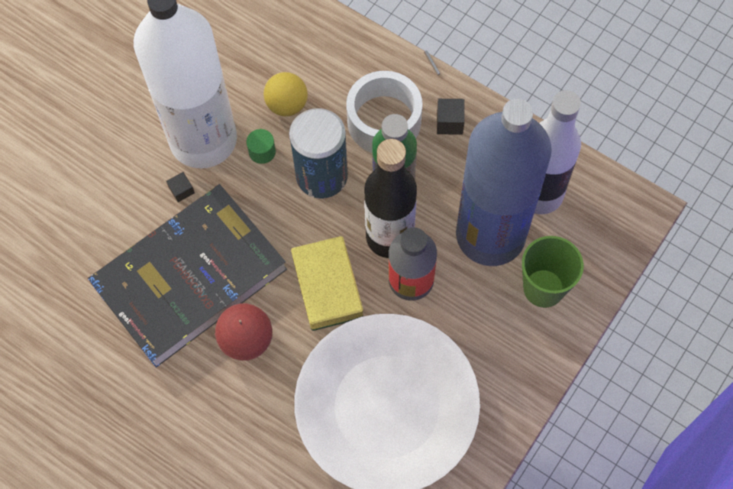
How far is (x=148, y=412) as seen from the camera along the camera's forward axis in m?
1.379

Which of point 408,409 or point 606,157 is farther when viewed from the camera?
point 606,157

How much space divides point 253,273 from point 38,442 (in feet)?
1.042

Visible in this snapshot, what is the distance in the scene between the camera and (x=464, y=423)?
4.431ft

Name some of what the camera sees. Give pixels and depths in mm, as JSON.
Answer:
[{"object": "ball", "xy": [285, 94], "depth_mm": 1479}, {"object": "plate", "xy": [386, 403], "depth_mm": 1375}]

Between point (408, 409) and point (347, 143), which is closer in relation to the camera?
point (408, 409)

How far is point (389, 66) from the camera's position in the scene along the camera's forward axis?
1.553 meters

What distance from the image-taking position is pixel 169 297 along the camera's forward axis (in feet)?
4.610

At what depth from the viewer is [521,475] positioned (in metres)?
2.276

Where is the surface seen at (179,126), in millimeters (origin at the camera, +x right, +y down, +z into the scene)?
(-222, -140, 1398)

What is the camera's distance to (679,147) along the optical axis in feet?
8.340

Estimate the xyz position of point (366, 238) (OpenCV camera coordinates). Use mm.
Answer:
(0, -8, 1443)

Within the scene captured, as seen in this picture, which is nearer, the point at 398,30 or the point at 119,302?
the point at 119,302

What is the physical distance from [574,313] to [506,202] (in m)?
0.221

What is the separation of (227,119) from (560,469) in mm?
1160

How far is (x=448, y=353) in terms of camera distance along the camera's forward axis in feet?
4.534

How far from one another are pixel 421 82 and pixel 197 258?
1.248ft

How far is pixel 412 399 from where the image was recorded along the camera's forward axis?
1.377 meters
